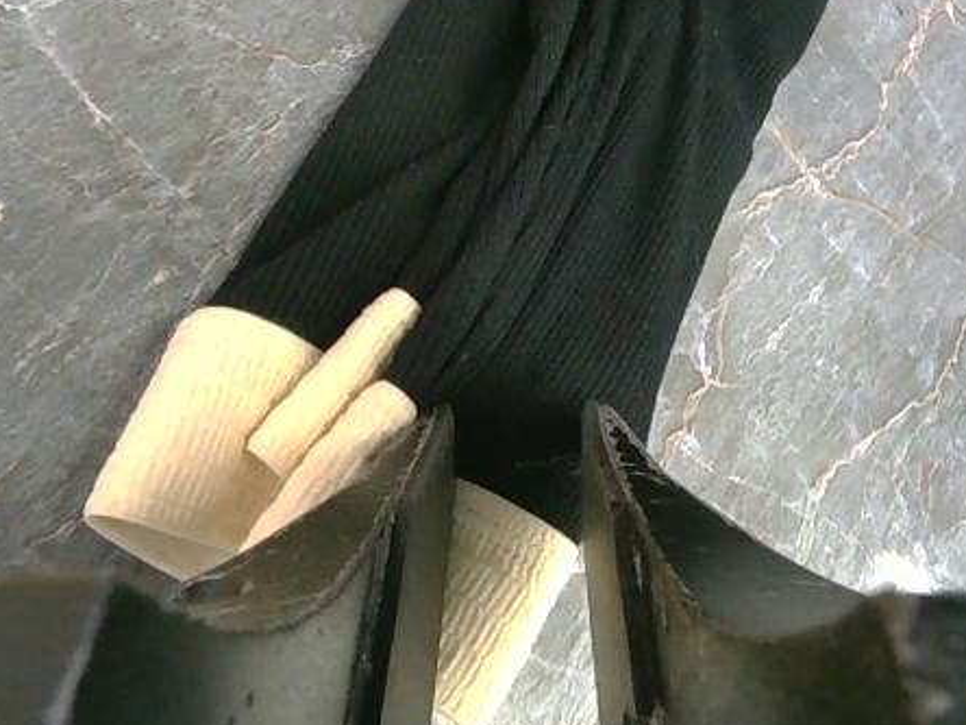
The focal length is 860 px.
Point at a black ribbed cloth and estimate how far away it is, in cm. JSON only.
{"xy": [534, 162], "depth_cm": 16.2}
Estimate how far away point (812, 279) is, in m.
0.226
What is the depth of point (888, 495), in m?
0.229
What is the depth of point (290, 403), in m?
0.135
